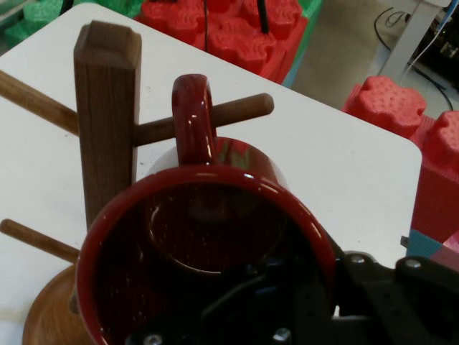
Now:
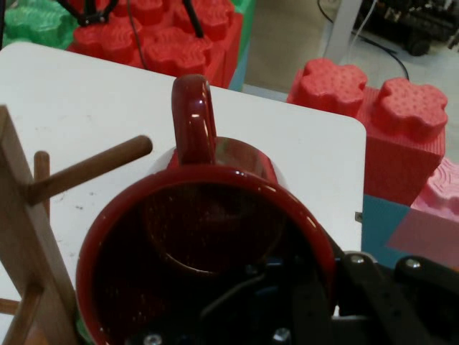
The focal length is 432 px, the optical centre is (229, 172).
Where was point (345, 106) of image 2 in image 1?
[401, 128]
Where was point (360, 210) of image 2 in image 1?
[406, 235]
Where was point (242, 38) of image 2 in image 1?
[301, 43]
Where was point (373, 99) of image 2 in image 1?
[427, 128]
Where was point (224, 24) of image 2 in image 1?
[290, 24]
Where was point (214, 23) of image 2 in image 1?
[280, 22]
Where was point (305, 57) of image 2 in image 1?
[353, 76]
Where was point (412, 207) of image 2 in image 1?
[445, 244]
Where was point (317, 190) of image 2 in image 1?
[364, 206]
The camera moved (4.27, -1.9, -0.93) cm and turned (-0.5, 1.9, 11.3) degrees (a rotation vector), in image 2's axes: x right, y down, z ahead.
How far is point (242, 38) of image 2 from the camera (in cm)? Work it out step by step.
Match in image 1: (301, 43)
Lens distortion: small
Corrected for the turn = (301, 43) rotated by (0.5, -1.9, -11.3) degrees = (260, 29)
Shift in x = 260 - 242 = 18 px
Pixels from centre = 260 - 229 = 31 px
Depth = (focal length × move right - pixels from centre × move ahead) / shift = (432 × 4.27 - 31 × (-0.93)) / 18 = (1844.64 - (-28.83)) / 18 = 1873.47 / 18 = 104.1 cm
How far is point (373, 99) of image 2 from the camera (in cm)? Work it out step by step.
Match in image 1: (427, 128)
Lens distortion: small
Corrected for the turn = (427, 128) rotated by (0.5, -1.9, -11.3) degrees = (398, 89)
Shift in x = 398 - 373 = 25 px
Pixels from centre = 398 - 229 = 169 px
Depth = (focal length × move right - pixels from centre × move ahead) / shift = (432 × 4.27 - 169 × (-0.93)) / 25 = (1844.64 - (-157.17)) / 25 = 2001.81 / 25 = 80.1 cm
